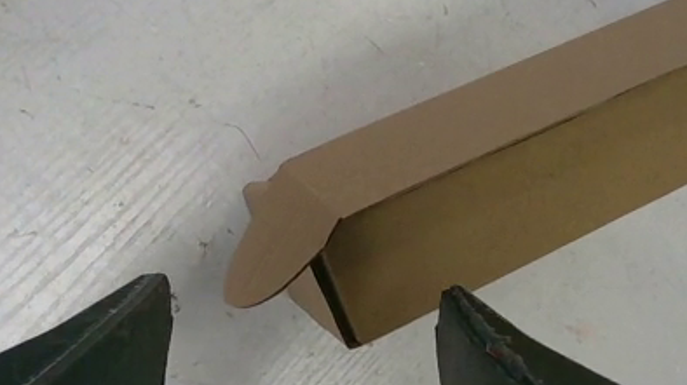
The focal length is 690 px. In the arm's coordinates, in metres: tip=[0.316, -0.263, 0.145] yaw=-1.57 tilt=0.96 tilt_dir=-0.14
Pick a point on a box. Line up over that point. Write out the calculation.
Box: pixel (464, 185)
Going straight down, the gripper lands at: (291, 293)
Gap right in the image ≈ 0.054 m
Gap up in the image ≈ 0.030 m
Image right, in the arm's axes = (cos(yaw), sin(yaw)) = (cos(-1.57), sin(-1.57)) = (0.001, -1.000)
Image up, in the arm's axes = (-sin(yaw), cos(yaw)) = (1.000, 0.001)
Move = gap right × image right + gap up × image up = 0.054 × (0.001, -1.000) + 0.030 × (1.000, 0.001) = (0.030, -0.054) m
Goal = tip + move = (0.316, -0.263) + (0.030, -0.054) = (0.346, -0.317) m
Distance to move = √(0.030² + (-0.054)²) = 0.062 m
Lined up before the move (within 0.02 m)? 0.062 ≥ 0.02, so no
